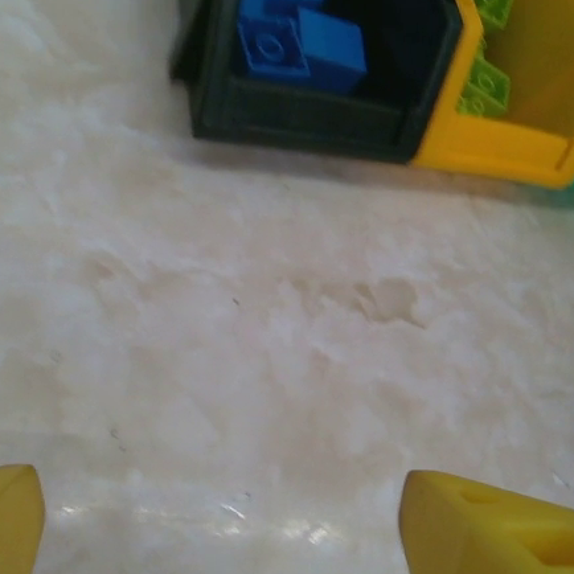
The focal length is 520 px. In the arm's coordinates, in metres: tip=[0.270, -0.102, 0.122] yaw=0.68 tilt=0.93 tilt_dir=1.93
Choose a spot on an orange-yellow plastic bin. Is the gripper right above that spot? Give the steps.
Orange-yellow plastic bin: at (562, 58)
Going straight down, the gripper lands at: (102, 509)
Error right in the picture ≈ 0.238 m
Error up in the picture ≈ 0.253 m
Picture right, in the arm's axes = (cos(yaw), sin(yaw)) = (cos(0.68), sin(0.68)) = (0.778, 0.629)
Picture up, in the arm's axes = (-sin(yaw), cos(yaw)) = (-0.629, 0.778)
Move = error right × picture right + error up × picture up = 0.238 × (0.778, 0.629) + 0.253 × (-0.629, 0.778) = (0.026, 0.347) m
Target = tip + move = (0.270, -0.102) + (0.026, 0.347) = (0.296, 0.245) m
Distance to move = √(0.026² + 0.347²) = 0.348 m
Lined up (within 0.02 m)? 0.348 ≥ 0.02, so no
